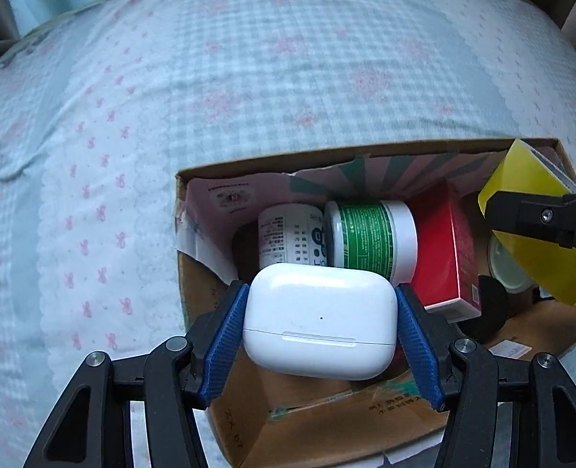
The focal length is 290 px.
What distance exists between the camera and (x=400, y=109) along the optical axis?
0.26 metres

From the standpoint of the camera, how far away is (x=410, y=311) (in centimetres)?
9.0

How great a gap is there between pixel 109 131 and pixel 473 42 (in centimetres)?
49.7

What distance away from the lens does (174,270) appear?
0.22 meters

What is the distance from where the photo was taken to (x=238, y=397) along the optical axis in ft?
0.49

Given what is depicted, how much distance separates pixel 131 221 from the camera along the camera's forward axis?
0.767 feet

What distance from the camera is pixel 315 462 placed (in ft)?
0.36

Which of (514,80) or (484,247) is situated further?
(514,80)

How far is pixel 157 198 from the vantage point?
239 mm

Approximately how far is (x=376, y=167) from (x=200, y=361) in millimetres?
144

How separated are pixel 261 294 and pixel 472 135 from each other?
0.29 meters

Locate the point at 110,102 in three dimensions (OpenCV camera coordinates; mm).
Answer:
(-210, -144, 269)

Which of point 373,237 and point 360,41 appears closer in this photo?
point 373,237

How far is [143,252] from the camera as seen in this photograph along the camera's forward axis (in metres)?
0.23

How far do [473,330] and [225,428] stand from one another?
6.93 inches

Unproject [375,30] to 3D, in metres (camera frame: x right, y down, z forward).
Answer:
(0.104, -0.258, 0.296)

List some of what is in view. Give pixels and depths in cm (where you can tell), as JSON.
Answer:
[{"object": "open cardboard box", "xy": [245, 441], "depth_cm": 12.9}, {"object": "dark round lid", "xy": [494, 308], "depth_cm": 17.7}, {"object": "tape roll", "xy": [547, 265]}, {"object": "green-labelled white jar", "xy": [372, 238], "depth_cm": 16.9}, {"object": "red carton", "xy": [445, 250], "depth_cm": 17.0}, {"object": "white bottle", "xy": [288, 234], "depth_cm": 18.6}]

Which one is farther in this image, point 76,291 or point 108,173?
point 108,173
